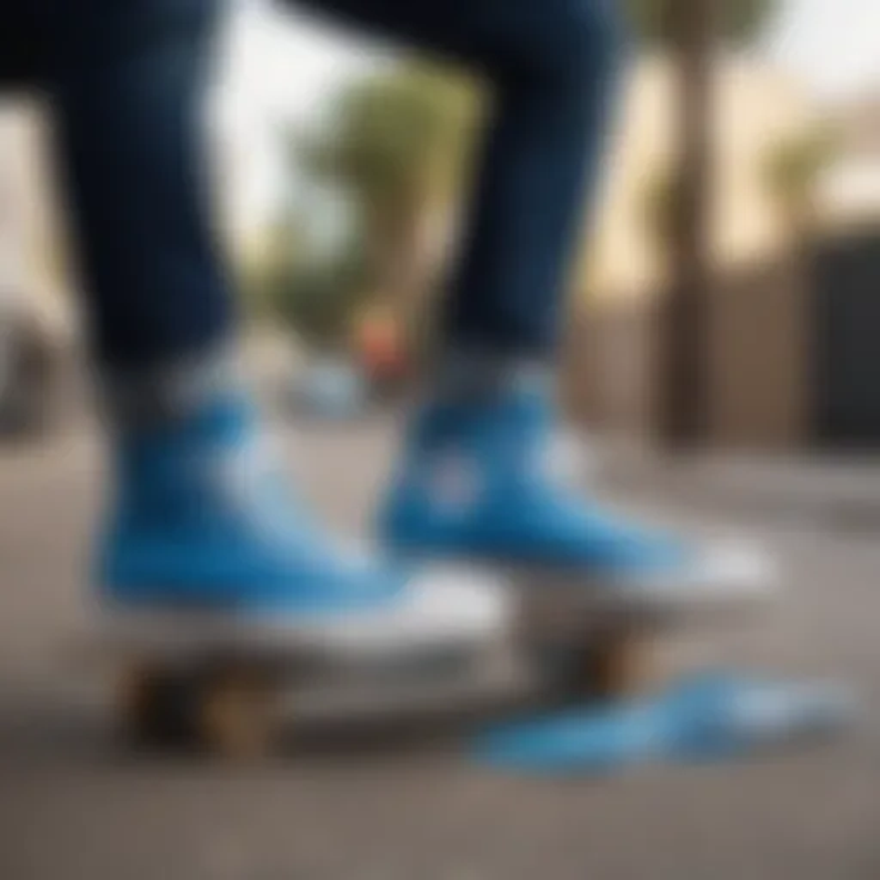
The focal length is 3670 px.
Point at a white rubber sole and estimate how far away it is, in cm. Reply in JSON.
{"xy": [329, 636], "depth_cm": 260.7}
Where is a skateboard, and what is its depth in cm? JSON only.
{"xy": [287, 667], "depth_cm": 261.6}
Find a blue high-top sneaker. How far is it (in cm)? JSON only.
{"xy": [258, 552], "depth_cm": 261.2}
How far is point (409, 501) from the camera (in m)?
2.822
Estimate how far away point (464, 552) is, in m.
2.816
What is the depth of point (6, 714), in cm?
275.6
